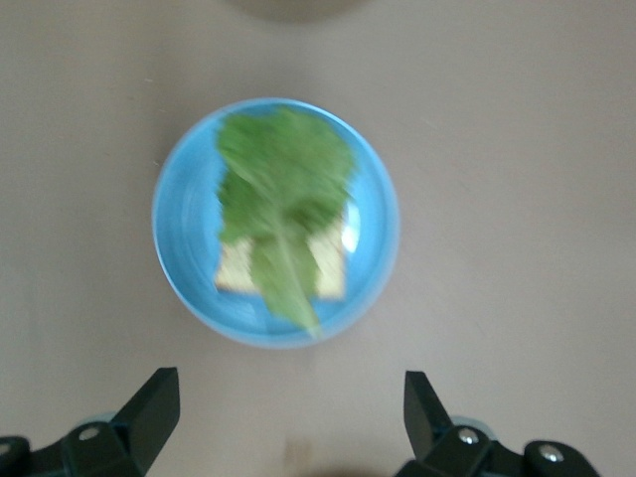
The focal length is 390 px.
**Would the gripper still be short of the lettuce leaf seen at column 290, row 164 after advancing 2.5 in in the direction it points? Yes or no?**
Yes

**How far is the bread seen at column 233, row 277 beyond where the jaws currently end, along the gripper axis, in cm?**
About 16.7 cm

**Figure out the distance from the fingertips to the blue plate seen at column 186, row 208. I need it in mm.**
About 210 mm

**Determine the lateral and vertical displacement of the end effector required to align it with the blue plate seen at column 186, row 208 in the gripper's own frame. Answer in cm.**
10.1 cm left, then 6.8 cm up

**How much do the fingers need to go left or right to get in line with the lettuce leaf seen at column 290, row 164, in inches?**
0.4 in left

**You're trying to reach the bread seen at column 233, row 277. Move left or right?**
Left

